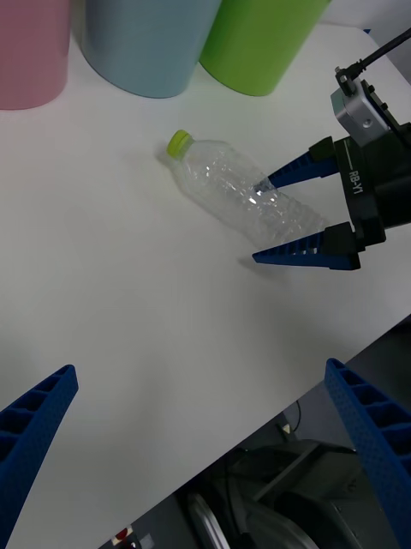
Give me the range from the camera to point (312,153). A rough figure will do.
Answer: 35 cm
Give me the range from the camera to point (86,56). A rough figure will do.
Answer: 42 cm
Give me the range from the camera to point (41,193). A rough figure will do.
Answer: 32 cm
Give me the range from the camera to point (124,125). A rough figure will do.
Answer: 40 cm
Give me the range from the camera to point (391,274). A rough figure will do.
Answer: 47 cm
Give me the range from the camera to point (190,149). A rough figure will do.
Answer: 37 cm
